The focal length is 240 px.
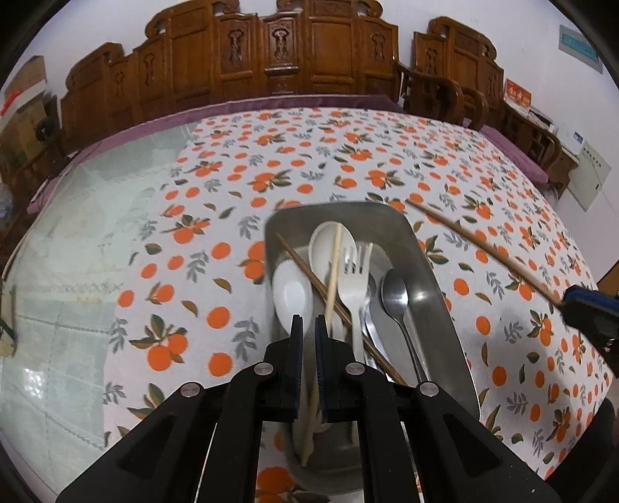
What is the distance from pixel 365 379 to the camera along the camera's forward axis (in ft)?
0.24

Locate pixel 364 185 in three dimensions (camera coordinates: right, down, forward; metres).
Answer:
(0.076, -0.107, 0.307)

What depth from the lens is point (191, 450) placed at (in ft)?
0.14

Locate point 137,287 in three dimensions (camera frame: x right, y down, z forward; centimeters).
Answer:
(-18.5, 2.6, 20.7)

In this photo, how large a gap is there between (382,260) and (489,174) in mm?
391

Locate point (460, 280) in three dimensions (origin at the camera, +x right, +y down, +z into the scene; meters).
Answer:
(0.164, 0.019, 0.220)

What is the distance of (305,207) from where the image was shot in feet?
0.65

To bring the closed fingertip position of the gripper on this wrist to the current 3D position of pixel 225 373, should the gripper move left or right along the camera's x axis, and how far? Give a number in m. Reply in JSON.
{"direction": "left", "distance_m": 0.066}

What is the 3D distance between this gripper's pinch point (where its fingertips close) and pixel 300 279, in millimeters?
65

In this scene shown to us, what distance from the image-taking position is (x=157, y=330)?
0.18 meters

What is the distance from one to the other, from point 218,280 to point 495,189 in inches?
19.39

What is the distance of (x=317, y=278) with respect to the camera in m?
0.19

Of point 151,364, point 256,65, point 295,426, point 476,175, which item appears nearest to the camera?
point 295,426

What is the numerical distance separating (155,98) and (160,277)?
126.5cm

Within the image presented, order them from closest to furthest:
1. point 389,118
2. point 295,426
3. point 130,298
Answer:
point 295,426 → point 130,298 → point 389,118

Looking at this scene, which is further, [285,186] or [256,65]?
[256,65]

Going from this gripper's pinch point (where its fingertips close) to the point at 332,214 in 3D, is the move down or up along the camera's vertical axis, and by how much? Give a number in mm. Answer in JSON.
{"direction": "up", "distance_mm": 78}

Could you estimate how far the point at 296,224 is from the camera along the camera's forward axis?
20.3 cm

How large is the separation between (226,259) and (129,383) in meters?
0.16

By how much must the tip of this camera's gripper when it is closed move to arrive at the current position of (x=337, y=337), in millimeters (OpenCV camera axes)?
(21, 19, 35)

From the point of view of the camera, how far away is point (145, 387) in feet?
0.49

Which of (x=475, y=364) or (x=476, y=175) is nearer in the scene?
(x=475, y=364)

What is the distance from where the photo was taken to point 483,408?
0.459 ft

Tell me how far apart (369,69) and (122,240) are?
125.7cm

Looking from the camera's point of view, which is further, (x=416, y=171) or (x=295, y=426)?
(x=416, y=171)

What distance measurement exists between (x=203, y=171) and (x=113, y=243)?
6.98 inches

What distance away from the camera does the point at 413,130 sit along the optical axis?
455 mm
